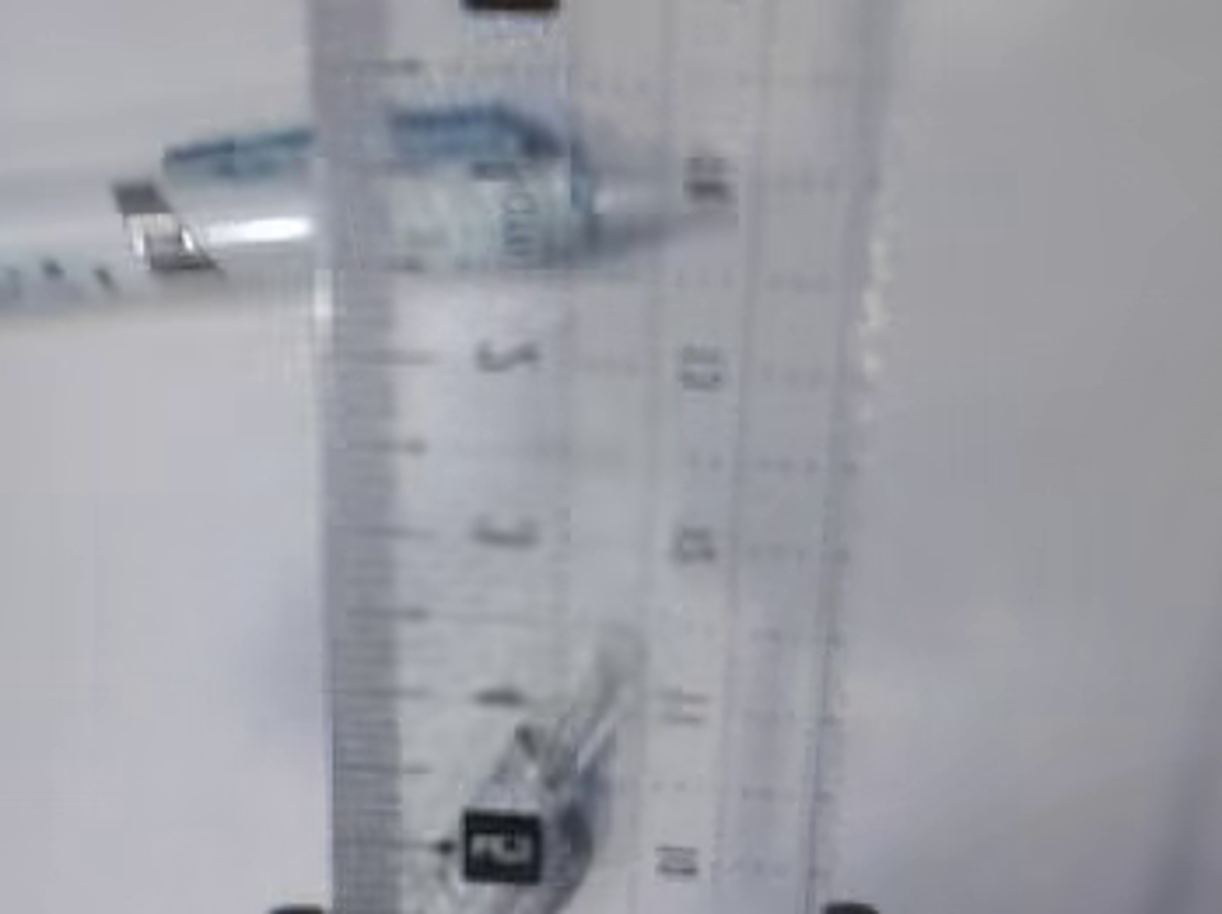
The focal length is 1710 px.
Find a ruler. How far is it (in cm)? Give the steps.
Pixel: (589, 453)
Endpoints: (330, 679), (831, 679)
Size in pixels = 831 - 330 = 501 px
Physical size: about 3.1 cm
Distance from the camera = focal length * physical size / size in pixels = 1710 * 3.1 / 501 = 10.6 cm
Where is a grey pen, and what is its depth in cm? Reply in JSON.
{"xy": [488, 190], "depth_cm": 9.4}
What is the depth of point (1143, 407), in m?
0.189
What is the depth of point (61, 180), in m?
0.197
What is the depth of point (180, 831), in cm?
20.9
